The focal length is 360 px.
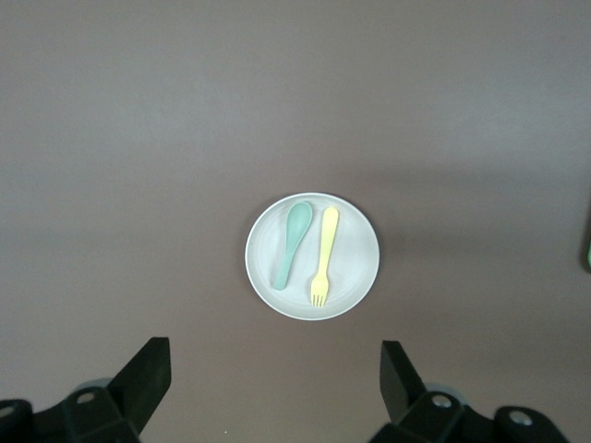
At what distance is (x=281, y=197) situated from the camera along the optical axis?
0.540m

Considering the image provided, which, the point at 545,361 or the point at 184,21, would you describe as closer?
the point at 184,21

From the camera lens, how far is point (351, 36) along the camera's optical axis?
48.8 cm

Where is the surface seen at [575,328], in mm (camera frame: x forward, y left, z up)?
(575, -450, -167)

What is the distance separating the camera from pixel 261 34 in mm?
490

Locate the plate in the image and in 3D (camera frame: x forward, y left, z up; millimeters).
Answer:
(351, 248), at (551, -81, -36)

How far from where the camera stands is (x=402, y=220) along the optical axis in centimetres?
54.4

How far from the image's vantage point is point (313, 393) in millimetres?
610

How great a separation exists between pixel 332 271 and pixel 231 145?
0.245m

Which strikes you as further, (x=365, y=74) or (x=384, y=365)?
(x=365, y=74)

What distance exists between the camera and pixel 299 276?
22.11 inches

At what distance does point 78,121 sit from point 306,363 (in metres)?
0.515

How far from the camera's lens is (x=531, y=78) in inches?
19.53

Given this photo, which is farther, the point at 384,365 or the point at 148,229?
the point at 148,229

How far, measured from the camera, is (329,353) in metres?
0.594

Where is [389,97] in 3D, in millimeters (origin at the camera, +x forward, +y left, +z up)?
(505, -129, 182)

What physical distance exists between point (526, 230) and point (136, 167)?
59.9cm

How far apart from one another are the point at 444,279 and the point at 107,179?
1.776 ft
